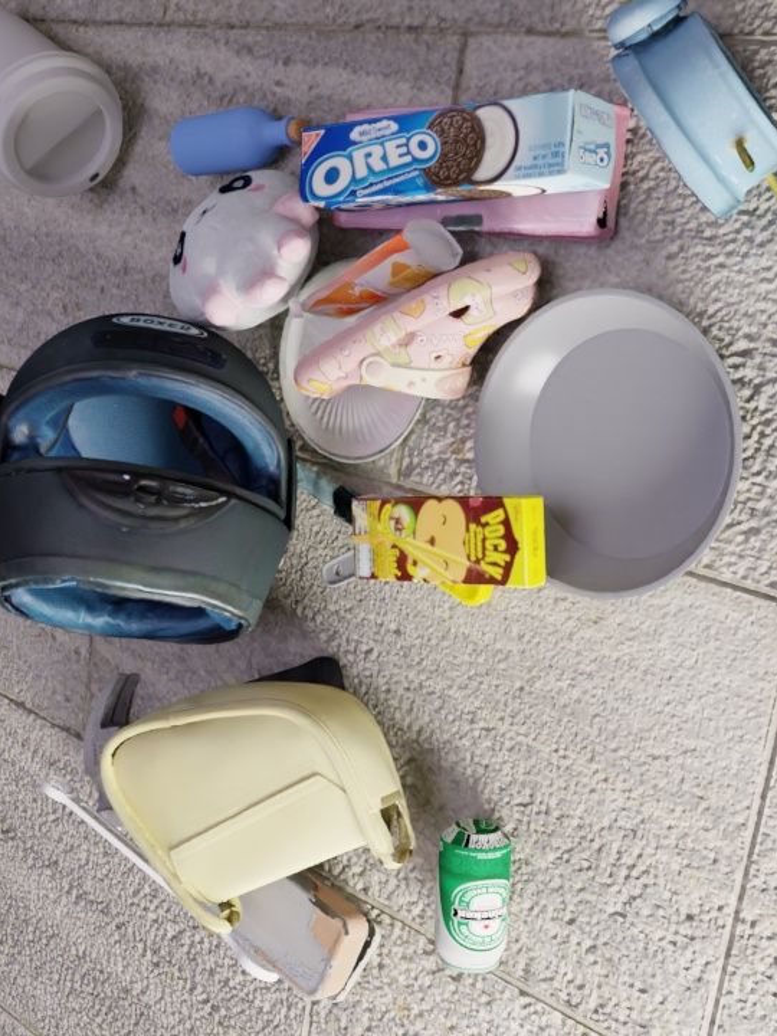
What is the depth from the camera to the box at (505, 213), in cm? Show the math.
Edge pixels: (338, 226), (633, 114)
True size across the line of sight ≈ 22.3 cm
Size in pixels = √((633 - 338)² + (226 - 114)²) = 316 px
Focal length ≈ 1320 px
Depth = focal length × true size / size in pixels = 1320 × 22.3 / 316 = 93.2 cm
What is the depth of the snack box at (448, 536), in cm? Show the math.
Edge pixels: (352, 541), (545, 541)
True size across the line of sight ≈ 13.3 cm
Size in pixels = 545 - 352 = 193 px
Depth = focal length × true size / size in pixels = 1320 × 13.3 / 193 = 91.0 cm
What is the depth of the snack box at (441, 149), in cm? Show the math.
Edge pixels: (300, 163), (615, 137)
True size across the line of sight ≈ 21.3 cm
Size in pixels = √((615 - 300)² + (163 - 137)²) = 316 px
Depth = focal length × true size / size in pixels = 1320 × 21.3 / 316 = 89.0 cm
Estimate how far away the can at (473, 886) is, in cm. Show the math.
Edge pixels: (476, 819), (469, 973)
True size across the line of sight ≈ 11.2 cm
Size in pixels = √((476 - 469)² + (973 - 819)²) = 154 px
Depth = focal length × true size / size in pixels = 1320 × 11.2 / 154 = 96.0 cm
